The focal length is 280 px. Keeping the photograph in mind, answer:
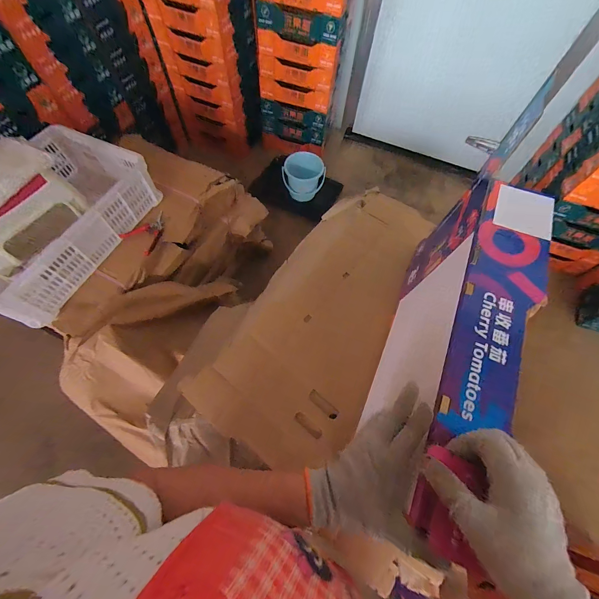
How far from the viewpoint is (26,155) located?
71.9 cm

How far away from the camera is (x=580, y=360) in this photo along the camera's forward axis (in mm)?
1717

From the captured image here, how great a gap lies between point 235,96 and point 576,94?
1648mm

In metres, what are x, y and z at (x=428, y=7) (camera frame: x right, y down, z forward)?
(0.599, -1.349, 1.288)

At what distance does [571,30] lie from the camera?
1.155m

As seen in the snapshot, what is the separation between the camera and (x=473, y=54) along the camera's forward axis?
1.384 m

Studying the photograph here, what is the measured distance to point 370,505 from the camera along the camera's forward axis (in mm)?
267

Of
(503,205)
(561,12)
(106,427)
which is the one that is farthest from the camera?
(561,12)

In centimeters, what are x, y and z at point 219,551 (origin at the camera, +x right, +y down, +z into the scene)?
(-5.0, 15.8, 17.4)

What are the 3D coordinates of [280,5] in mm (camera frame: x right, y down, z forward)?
(-83, -1278, 1212)

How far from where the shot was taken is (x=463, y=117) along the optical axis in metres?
1.587

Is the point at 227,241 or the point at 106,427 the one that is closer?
the point at 106,427

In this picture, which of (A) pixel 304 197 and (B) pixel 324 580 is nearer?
(B) pixel 324 580

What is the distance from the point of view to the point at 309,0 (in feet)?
3.838

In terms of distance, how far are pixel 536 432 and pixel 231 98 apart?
2720mm

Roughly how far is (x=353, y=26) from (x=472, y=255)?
1657mm

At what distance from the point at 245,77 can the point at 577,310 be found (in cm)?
211.5

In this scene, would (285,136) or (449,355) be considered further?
(285,136)

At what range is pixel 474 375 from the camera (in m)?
0.315

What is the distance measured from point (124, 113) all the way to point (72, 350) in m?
1.262

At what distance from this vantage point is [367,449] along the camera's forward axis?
0.298 m

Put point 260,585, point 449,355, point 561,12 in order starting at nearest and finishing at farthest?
point 260,585 → point 449,355 → point 561,12

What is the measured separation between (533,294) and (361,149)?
187.8 cm
